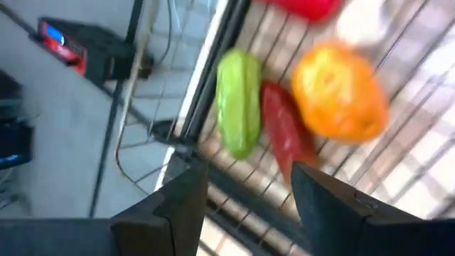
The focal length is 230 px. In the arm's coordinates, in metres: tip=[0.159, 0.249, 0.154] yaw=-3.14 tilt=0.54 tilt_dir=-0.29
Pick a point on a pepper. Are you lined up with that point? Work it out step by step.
Pepper: pixel (239, 67)
Going straight down, the gripper lands at: (309, 125)
Error right in the image: about -0.066 m
Error up in the image: about 0.057 m
Image right, in the arm's axes = (cos(yaw), sin(yaw)) = (cos(-3.14), sin(-3.14)) = (-1.000, -0.002)
Image up, in the arm's axes = (-sin(yaw), cos(yaw)) = (0.002, -1.000)
Move = error right * image right + error up * image up = -0.066 * (-1.000, -0.002) + 0.057 * (0.002, -1.000) = (0.066, -0.057) m
Goal = tip + move = (0.159, 0.249) + (0.066, -0.057) = (0.225, 0.192) m
Length of the move = sqrt(0.066^2 + (-0.057)^2) = 0.087 m
Lined up (within 0.02 m)? 0.087 >= 0.02, so no
